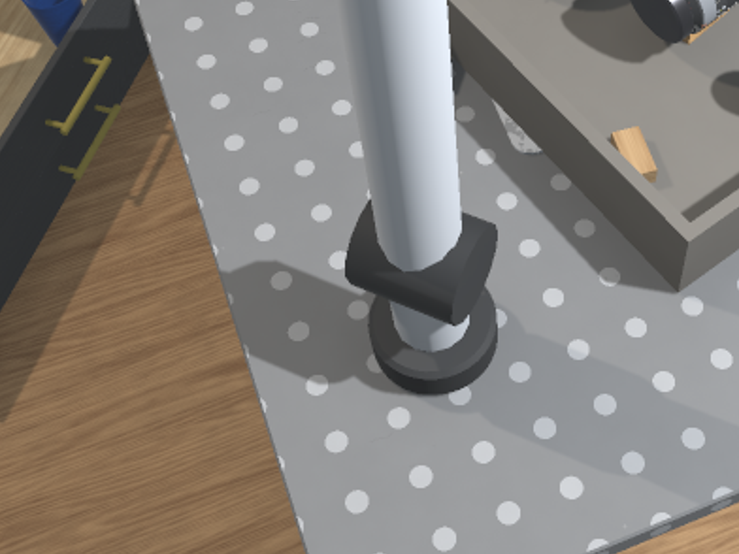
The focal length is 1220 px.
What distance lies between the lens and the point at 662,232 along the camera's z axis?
0.857m

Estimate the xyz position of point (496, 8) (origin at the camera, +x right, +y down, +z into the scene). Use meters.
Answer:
(0.110, -0.234, 1.043)

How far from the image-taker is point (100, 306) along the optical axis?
5.687 ft

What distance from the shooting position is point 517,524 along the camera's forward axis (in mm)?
829

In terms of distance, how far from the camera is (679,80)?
0.984m

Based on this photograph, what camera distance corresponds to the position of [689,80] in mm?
983

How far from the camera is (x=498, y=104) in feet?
3.264

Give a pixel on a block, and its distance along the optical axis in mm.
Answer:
[636,151], 935 mm

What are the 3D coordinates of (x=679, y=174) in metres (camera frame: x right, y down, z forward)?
(0.244, -0.080, 0.940)

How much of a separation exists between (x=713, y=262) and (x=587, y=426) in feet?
0.522

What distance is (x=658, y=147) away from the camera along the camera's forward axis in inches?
37.57

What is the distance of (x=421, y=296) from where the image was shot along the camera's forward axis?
768mm

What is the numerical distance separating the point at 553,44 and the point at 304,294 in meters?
0.305
